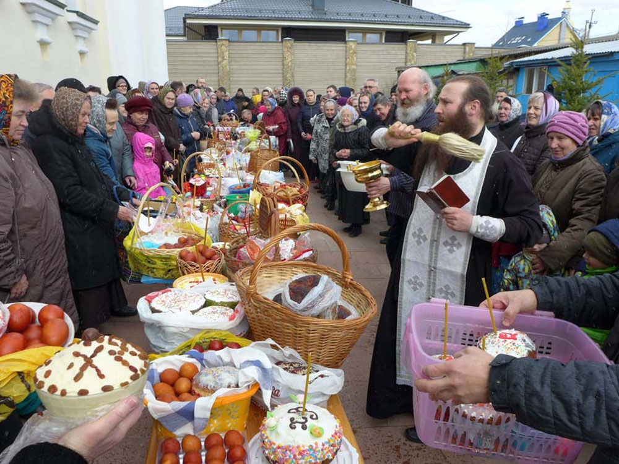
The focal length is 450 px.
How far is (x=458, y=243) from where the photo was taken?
7.73 feet

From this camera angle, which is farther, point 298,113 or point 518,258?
point 298,113

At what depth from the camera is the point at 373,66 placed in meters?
27.3

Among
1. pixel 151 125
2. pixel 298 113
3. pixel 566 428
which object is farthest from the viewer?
pixel 298 113

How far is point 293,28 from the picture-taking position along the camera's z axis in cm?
2975

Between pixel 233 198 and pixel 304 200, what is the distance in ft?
2.25

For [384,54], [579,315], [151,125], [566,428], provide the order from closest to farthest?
[566,428] < [579,315] < [151,125] < [384,54]

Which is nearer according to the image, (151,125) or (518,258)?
(518,258)

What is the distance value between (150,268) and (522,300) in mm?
2148

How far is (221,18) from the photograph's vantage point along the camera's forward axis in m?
28.2

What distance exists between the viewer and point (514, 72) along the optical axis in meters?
20.1

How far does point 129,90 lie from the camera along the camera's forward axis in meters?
8.02

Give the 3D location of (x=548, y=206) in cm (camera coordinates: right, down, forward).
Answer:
(170, -18, 321)

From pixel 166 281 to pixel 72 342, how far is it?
4.85 ft

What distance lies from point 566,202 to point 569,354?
2.05 meters

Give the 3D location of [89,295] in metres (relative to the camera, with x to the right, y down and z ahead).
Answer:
(-1.68, 0.48, 3.45)

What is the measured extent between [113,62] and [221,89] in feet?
17.8

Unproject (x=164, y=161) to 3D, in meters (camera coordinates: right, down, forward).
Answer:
(-1.98, -0.96, 6.18)

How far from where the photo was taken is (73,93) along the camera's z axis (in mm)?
2957

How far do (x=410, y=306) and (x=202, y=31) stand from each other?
37.3 meters

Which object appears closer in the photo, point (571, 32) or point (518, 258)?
point (518, 258)

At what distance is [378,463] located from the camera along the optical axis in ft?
8.05

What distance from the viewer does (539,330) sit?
160 centimetres
